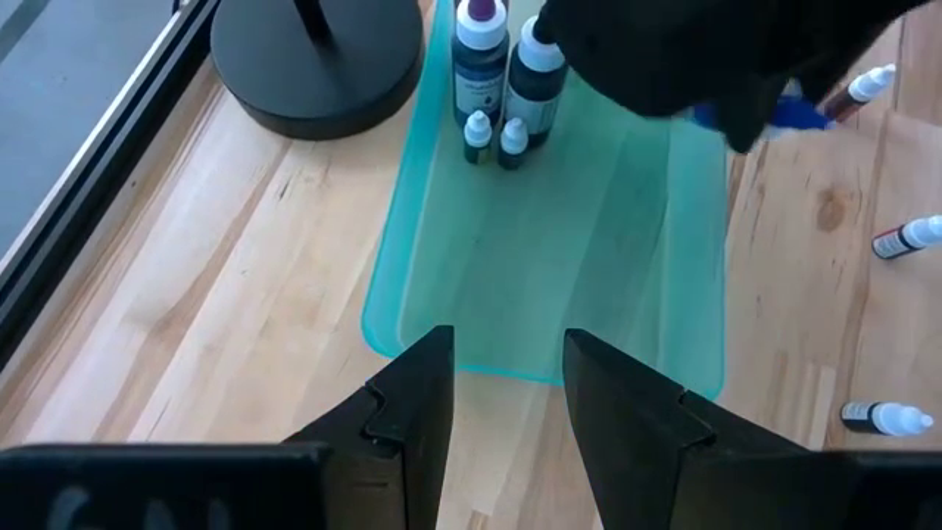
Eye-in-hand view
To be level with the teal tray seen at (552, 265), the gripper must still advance 0.207 m.
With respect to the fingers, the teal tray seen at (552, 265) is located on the right.
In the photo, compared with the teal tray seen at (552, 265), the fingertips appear lower.
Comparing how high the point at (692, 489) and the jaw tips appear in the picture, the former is lower.
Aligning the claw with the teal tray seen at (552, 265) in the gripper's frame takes 0.042 m right and 0.052 m down.
